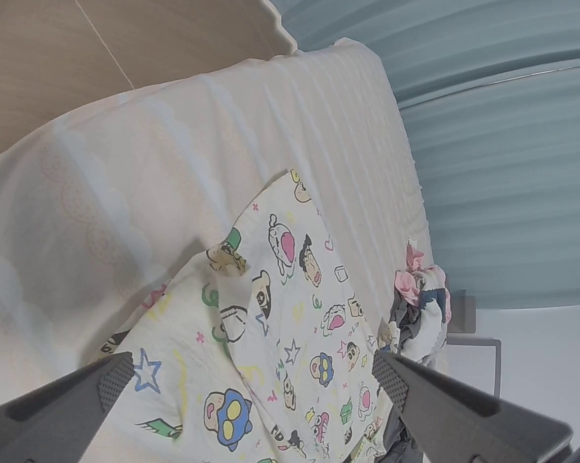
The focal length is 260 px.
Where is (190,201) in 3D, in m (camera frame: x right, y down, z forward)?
(-0.075, -0.023, 0.183)

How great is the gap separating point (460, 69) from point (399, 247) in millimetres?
1002

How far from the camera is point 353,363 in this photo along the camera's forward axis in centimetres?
36.8

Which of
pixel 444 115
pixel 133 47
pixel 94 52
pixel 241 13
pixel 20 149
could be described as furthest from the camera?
pixel 444 115

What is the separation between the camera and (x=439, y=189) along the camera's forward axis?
4.686ft

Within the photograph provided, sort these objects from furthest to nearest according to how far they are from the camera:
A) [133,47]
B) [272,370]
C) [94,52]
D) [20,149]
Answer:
[133,47] → [94,52] → [272,370] → [20,149]

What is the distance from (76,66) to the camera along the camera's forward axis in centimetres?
40.9

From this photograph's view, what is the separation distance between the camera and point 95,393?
58 millimetres

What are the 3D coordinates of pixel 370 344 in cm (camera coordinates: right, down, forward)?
(13.9, 18.8, 40.5)

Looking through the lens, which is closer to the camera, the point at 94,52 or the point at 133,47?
the point at 94,52

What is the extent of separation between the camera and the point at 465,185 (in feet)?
4.385

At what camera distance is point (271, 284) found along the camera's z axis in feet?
0.702

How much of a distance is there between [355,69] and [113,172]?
702mm

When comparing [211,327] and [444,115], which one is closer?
[211,327]

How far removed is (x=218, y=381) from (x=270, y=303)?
7.6cm

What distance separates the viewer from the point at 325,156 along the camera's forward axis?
379 millimetres

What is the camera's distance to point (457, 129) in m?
1.167

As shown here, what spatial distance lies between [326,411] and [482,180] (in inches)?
59.48

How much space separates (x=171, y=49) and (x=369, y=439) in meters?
1.127

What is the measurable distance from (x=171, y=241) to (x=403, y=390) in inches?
6.24

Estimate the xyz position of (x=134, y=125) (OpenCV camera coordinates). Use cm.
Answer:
(-11.2, -8.0, 15.7)

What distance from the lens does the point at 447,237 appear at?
160.9 centimetres

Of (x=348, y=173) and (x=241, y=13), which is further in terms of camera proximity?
(x=241, y=13)
